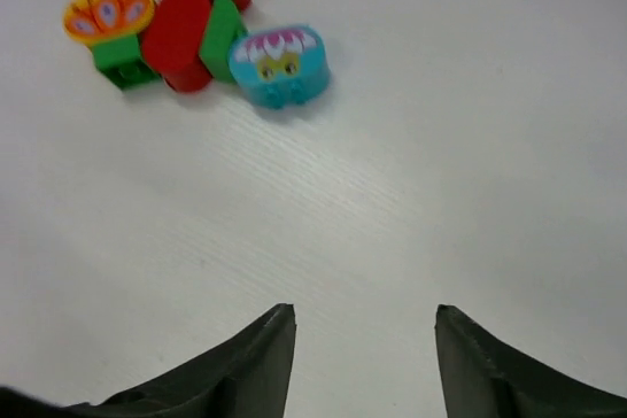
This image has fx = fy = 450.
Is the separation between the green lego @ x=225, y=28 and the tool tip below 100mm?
No
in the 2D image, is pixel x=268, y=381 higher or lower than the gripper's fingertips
Lower
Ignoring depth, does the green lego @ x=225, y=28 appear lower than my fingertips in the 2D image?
No
